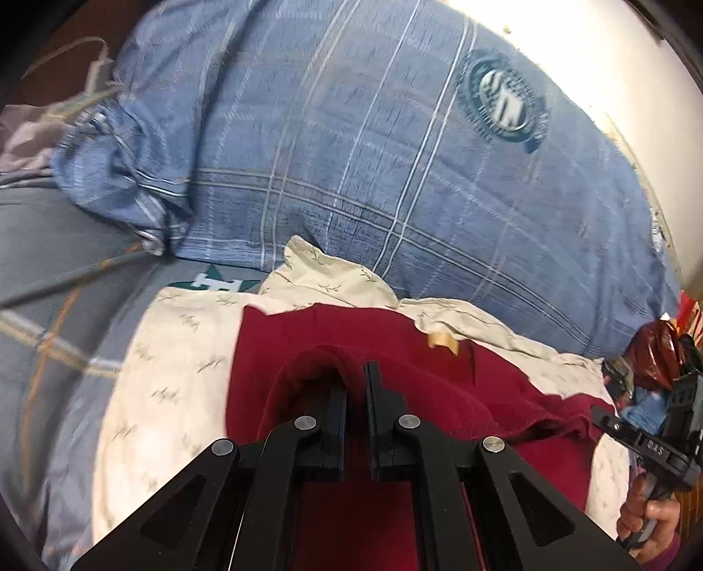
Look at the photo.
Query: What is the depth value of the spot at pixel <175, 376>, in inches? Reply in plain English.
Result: Roughly 5.9 inches from the viewpoint.
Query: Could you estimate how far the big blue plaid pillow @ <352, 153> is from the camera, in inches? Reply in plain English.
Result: Around 11.0 inches.
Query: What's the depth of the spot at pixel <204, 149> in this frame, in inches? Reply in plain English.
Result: Roughly 9.9 inches from the viewpoint.
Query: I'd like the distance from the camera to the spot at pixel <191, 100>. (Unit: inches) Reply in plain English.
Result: Depth: 8.2 inches.
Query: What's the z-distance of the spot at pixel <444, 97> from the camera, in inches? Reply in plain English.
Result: Maybe 10.0 inches.
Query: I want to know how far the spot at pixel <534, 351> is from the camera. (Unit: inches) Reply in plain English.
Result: Maybe 14.9 inches.
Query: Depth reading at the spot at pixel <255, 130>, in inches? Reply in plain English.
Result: Somewhere near 10.0 inches.
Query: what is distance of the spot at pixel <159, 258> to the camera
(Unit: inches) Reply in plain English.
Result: Close to 10.2 inches.
